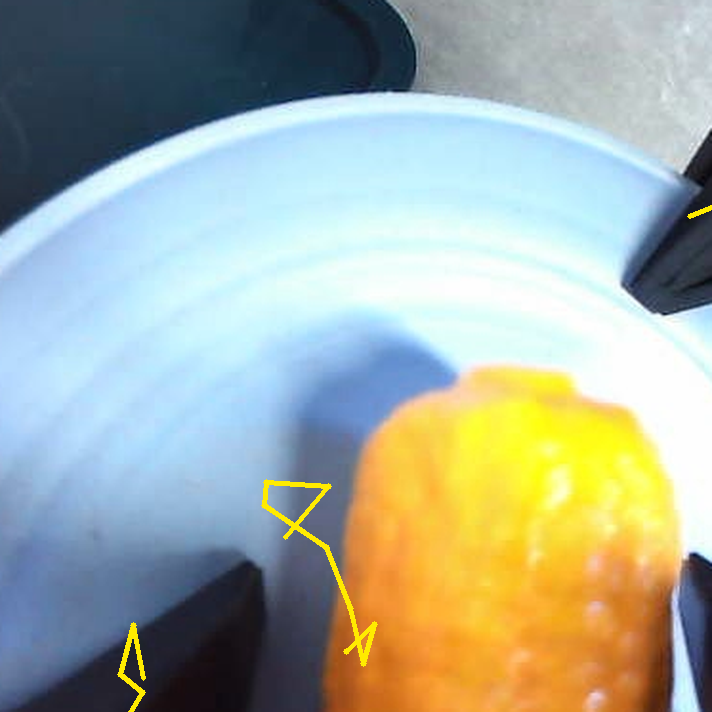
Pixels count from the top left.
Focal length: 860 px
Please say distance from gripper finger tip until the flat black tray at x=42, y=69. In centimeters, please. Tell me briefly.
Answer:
20.4 centimetres in a straight line.
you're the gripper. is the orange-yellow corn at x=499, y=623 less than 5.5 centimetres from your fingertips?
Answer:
Yes.
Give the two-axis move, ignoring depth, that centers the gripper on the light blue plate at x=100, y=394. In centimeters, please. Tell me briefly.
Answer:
Adjust 5.2 centimetres left and 2.7 centimetres up.
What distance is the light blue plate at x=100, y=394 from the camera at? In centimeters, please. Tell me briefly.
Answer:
It's roughly 11.8 centimetres from the lens.
